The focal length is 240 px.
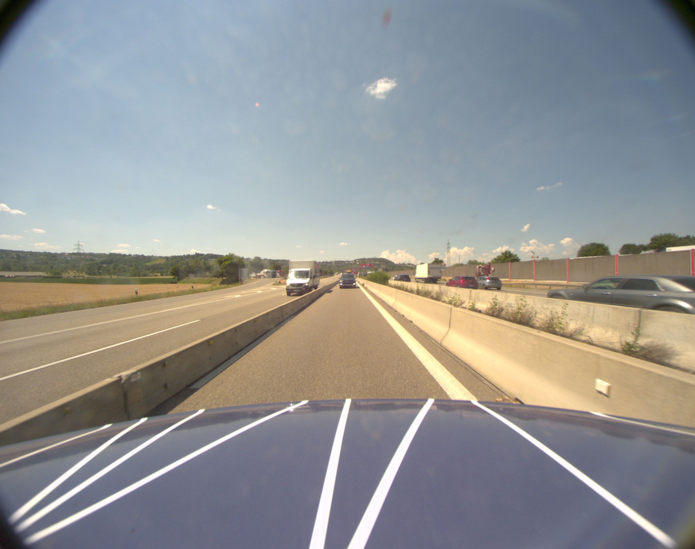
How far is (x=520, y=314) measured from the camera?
265 inches

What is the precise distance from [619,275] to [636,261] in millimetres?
2129

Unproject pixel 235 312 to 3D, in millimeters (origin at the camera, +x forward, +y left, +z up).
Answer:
(12115, 5549, -1886)

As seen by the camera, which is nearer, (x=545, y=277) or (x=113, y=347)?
(x=113, y=347)

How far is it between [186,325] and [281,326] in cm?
380

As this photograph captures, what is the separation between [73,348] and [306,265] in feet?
53.0

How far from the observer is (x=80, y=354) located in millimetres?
5984

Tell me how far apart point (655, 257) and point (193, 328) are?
38641mm

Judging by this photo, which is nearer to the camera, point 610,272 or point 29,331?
point 29,331

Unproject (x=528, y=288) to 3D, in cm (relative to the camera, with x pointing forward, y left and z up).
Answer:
(2911, -2168, -166)

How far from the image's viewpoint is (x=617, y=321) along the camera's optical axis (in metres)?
4.57

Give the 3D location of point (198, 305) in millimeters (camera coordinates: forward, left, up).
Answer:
(16206, 9853, -2041)

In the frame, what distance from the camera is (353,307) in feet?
41.0

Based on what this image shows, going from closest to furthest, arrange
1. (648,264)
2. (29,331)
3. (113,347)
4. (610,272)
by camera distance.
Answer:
1. (113,347)
2. (29,331)
3. (648,264)
4. (610,272)

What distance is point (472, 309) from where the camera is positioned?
9428 millimetres

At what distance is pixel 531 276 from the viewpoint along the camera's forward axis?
131ft

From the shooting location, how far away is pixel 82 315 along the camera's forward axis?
42.6 ft

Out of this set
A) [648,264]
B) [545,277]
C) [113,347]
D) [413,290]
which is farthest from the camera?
[545,277]

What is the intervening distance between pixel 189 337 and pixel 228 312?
17.7 ft

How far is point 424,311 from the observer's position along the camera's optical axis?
6751 mm

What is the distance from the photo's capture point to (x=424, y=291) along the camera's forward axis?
14754mm

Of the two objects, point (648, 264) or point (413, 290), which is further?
point (648, 264)

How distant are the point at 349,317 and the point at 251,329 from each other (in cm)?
442
